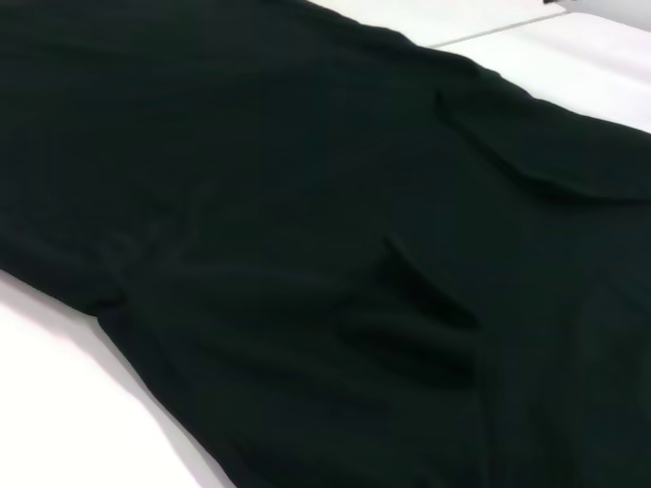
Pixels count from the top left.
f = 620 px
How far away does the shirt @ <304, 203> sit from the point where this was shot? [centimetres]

38.0 centimetres.

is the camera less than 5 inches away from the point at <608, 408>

No.

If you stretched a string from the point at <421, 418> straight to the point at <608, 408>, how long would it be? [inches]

3.4 inches.

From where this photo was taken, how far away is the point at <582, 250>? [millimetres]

377 millimetres.

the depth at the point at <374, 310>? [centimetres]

30.6 centimetres.

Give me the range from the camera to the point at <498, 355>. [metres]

0.293 metres.

